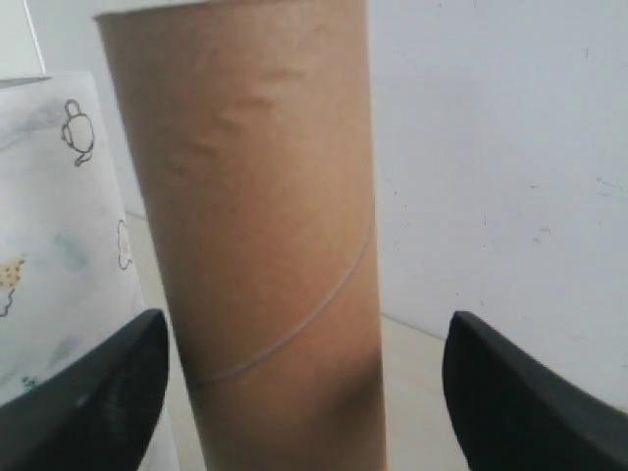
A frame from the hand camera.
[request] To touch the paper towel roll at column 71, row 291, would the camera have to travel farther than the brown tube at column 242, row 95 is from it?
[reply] Yes
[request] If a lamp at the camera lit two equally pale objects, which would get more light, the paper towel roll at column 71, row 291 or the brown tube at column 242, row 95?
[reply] The brown tube
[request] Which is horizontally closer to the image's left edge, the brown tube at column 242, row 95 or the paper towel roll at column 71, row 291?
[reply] The paper towel roll
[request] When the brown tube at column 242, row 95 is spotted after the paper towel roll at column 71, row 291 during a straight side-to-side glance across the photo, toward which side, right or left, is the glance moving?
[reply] Right
